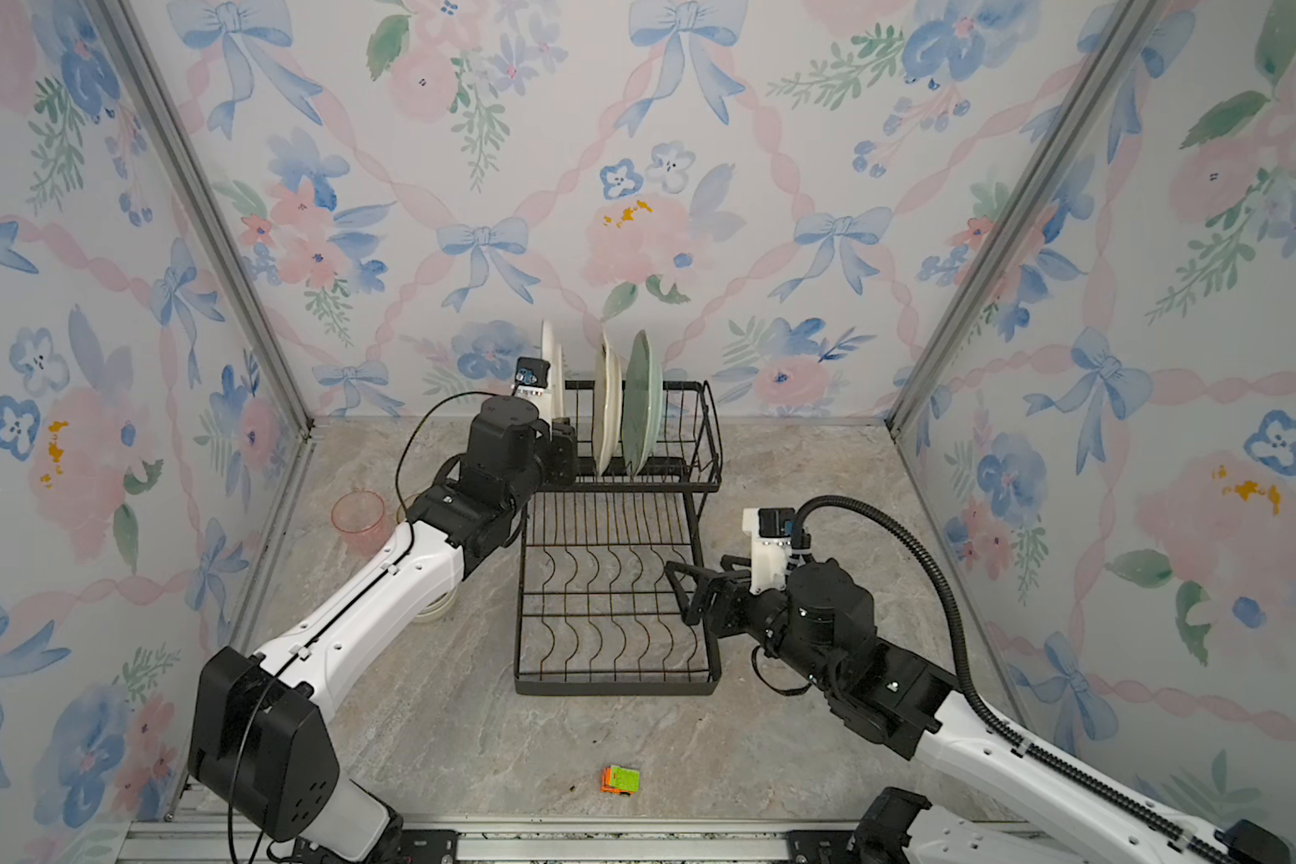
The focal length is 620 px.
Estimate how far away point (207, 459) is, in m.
0.96
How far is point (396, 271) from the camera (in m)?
1.02
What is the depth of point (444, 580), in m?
0.55
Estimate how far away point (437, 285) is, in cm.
103.9
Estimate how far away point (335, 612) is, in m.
0.48
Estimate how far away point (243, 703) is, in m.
0.43
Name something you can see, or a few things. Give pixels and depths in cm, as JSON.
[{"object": "green plate", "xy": [642, 438], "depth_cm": 76.4}]
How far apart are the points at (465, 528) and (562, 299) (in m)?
0.62
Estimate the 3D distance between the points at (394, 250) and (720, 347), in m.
0.59
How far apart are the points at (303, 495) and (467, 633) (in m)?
0.43
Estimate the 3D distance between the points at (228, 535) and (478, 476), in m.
0.61
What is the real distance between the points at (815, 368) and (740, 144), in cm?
45.3
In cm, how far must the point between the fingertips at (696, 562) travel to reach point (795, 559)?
13.8
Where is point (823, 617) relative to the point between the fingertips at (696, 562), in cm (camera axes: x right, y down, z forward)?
6.8, 2.3, -20.5
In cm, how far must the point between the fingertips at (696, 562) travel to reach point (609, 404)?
21.7
